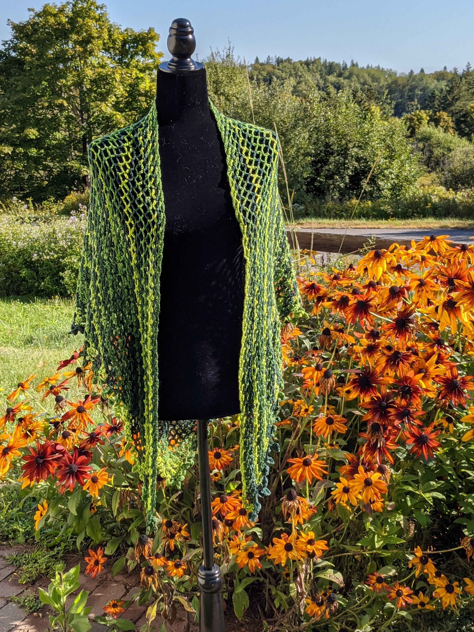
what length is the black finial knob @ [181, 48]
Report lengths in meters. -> around 0.11 metres
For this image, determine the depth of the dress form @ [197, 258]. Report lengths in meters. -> It's 1.64 metres away.
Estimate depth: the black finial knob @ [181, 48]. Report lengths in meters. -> Somewhere near 1.65 metres.
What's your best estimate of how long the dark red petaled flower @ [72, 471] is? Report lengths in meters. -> Probably 0.10 metres.
